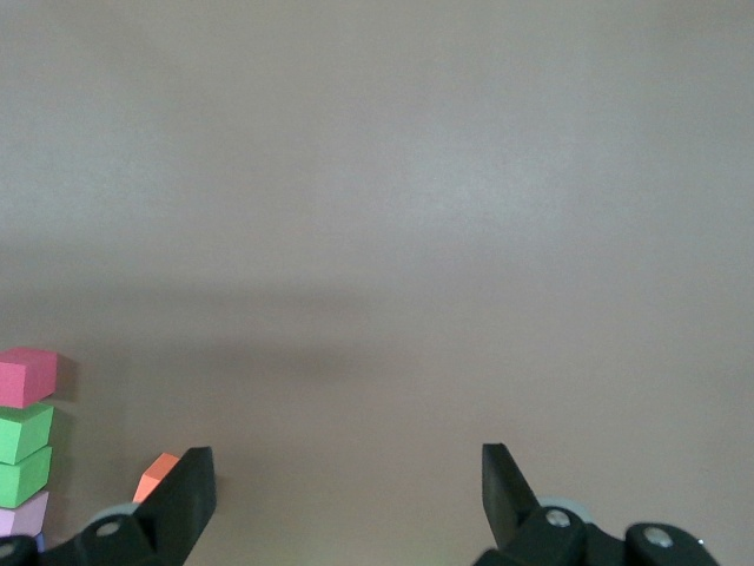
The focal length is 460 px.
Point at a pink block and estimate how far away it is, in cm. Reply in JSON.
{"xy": [25, 519], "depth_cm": 65.4}
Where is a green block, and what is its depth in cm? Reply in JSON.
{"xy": [25, 427], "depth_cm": 61.3}
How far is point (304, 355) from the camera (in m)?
0.642
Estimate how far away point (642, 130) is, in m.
0.585
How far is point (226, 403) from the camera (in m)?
0.656
